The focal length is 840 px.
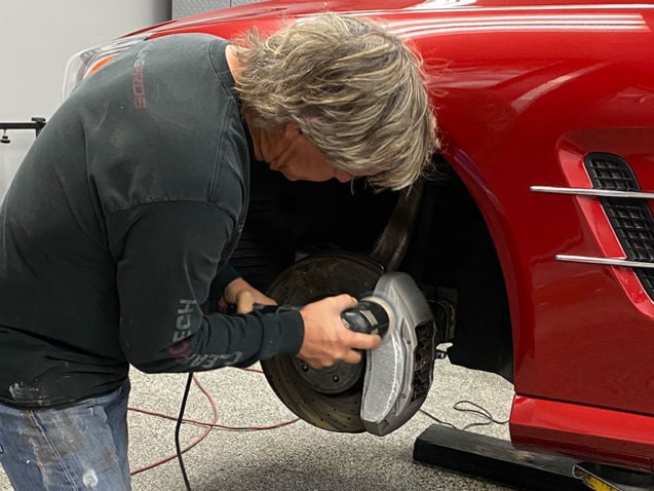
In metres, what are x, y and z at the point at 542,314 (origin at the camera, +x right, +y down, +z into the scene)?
(0.33, 0.11, 1.30)

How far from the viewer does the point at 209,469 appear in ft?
7.39

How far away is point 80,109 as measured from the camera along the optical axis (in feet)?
3.71

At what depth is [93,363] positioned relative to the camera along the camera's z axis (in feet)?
4.23

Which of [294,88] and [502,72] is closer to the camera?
[294,88]

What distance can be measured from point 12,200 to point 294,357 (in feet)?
2.13

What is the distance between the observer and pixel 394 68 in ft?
3.49

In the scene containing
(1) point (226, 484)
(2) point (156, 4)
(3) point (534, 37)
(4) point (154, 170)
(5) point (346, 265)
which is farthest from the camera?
(2) point (156, 4)

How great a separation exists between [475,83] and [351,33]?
10.3 inches

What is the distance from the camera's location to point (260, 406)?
272cm

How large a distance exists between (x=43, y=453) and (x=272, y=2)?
1012 mm

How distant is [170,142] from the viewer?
40.3 inches

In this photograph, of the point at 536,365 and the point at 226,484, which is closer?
the point at 536,365

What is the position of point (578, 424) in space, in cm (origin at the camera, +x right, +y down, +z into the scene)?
(39, 28, 129)

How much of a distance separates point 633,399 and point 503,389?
5.86 ft

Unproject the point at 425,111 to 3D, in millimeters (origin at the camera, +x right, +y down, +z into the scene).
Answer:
(131, -178, 1115)

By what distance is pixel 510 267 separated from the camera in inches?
51.9

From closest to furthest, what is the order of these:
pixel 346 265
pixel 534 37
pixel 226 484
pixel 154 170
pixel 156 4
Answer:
pixel 154 170 < pixel 534 37 < pixel 346 265 < pixel 226 484 < pixel 156 4

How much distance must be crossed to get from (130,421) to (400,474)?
0.85 meters

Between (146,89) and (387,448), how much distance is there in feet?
5.35

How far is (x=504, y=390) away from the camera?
3.00 metres

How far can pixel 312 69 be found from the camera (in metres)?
1.04

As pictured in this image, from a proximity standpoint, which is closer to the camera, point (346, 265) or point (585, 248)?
point (585, 248)
